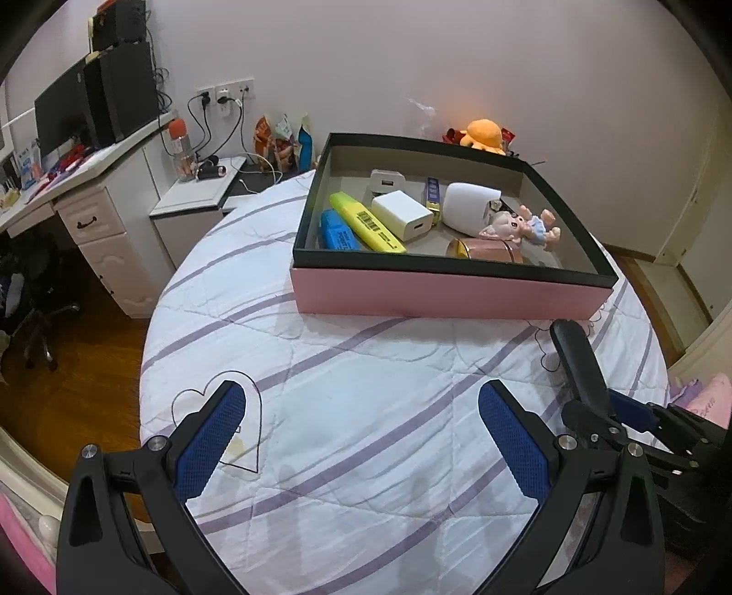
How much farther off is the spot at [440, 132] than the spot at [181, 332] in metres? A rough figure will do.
Around 0.82 m.
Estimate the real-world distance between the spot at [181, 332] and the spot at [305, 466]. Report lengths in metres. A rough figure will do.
Around 0.14 m.
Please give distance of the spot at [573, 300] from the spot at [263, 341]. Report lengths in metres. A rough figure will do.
Around 0.26 m.
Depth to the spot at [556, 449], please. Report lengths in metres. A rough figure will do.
Around 0.06 m.
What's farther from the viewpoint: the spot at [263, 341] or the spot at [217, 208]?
The spot at [217, 208].
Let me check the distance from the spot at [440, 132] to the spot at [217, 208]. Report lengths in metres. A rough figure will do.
Around 0.93 m.
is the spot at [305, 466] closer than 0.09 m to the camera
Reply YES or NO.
NO.
